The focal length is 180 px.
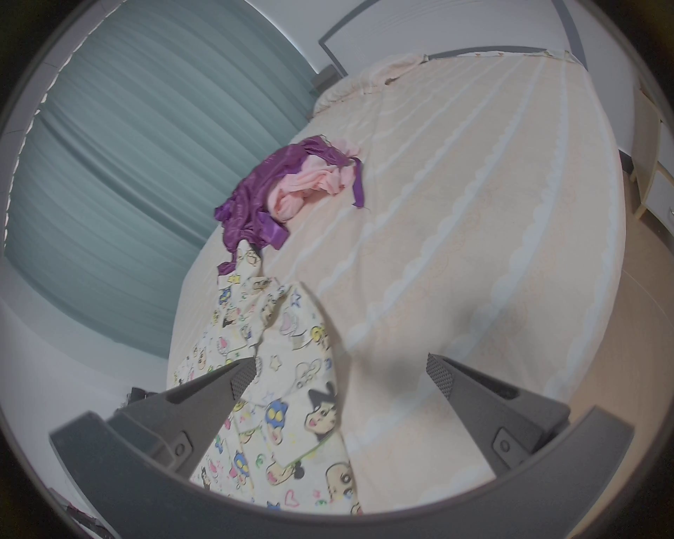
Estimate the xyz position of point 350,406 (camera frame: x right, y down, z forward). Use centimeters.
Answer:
(1.2, 11.9, 13.5)

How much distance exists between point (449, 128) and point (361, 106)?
19.17 inches

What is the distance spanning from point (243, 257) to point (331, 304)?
0.874 feet

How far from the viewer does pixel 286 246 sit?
333 millimetres

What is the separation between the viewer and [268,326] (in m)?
0.24

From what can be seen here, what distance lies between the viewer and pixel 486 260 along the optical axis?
125 mm

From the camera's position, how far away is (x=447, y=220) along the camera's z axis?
163 mm

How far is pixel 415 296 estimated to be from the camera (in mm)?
151

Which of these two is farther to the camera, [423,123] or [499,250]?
[423,123]

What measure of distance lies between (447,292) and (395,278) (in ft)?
0.17

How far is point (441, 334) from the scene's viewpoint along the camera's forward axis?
12.4 centimetres

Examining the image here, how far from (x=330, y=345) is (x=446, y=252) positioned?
14.3cm

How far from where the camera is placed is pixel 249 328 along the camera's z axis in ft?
0.85

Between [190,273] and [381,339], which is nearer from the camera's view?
[381,339]

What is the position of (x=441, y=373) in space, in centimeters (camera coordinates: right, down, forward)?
(5.1, 5.0, 7.3)

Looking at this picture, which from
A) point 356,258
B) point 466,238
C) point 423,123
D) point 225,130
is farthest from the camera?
point 225,130

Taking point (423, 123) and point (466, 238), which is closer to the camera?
point (466, 238)

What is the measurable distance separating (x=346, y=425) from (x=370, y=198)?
27.0cm

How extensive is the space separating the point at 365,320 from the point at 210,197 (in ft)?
5.17

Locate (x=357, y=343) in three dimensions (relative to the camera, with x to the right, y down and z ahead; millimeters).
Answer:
(19, 68, 162)

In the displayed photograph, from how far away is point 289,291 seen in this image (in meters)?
0.24

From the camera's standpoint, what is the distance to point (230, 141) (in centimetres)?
107.4

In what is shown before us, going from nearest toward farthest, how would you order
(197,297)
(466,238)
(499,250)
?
(499,250) → (466,238) → (197,297)
